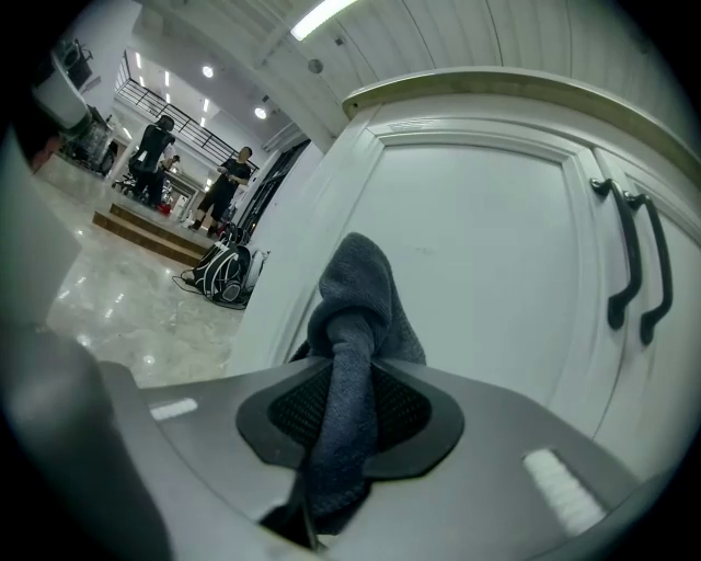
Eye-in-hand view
**what depth is the white door at <482, 274> at**
83 millimetres.

**Estimate how far from the lens the dark cloth at <357, 285> is.**
106 millimetres.

**what is distance of point <386, 264> to the camera**
114 millimetres.

**distance from the white door at <482, 274> to point <386, 264>?**
62 millimetres.

**Distance between point <423, 310> and point <421, 355> please**
32 millimetres.

